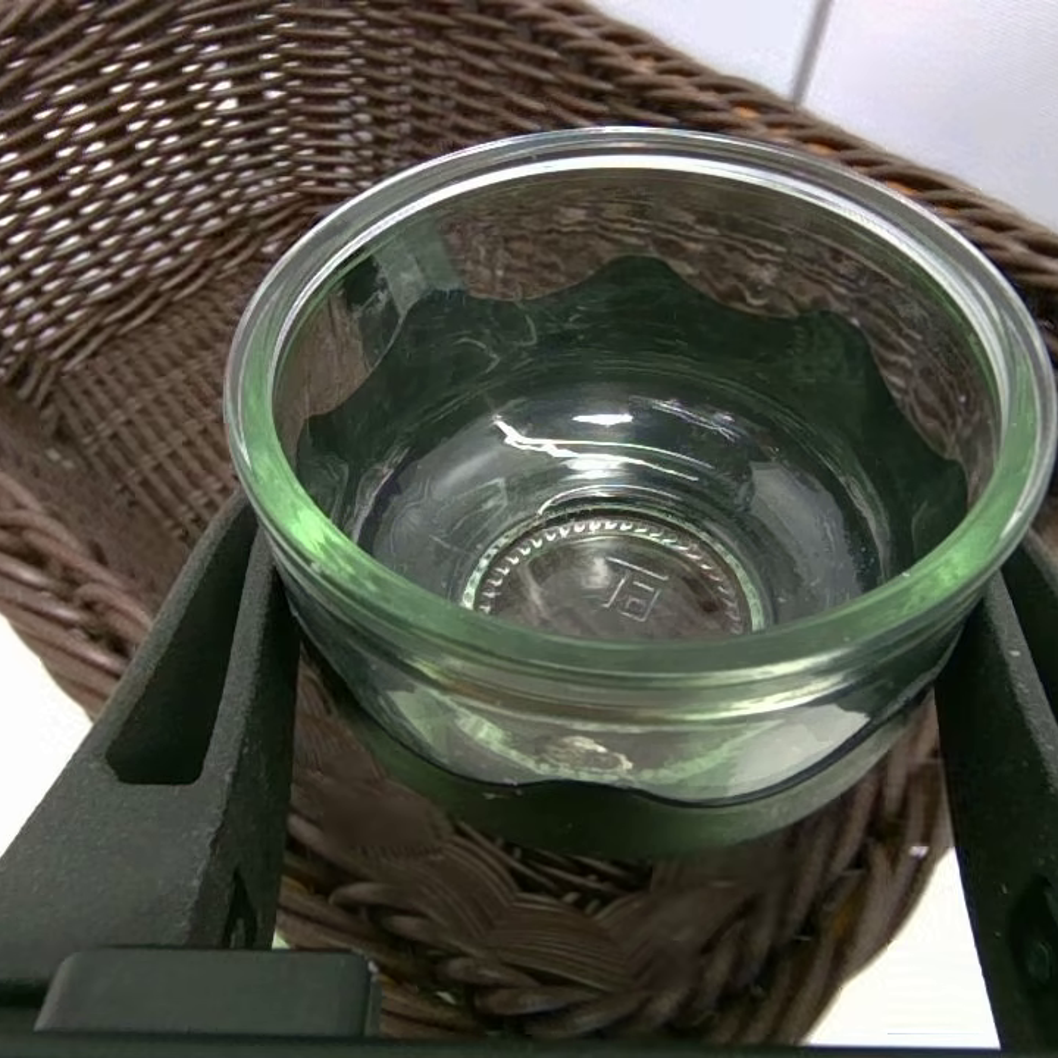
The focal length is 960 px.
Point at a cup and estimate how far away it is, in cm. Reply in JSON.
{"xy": [638, 387], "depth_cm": 13.7}
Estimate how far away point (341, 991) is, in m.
0.06
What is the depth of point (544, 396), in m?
0.14
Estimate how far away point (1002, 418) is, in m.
0.09
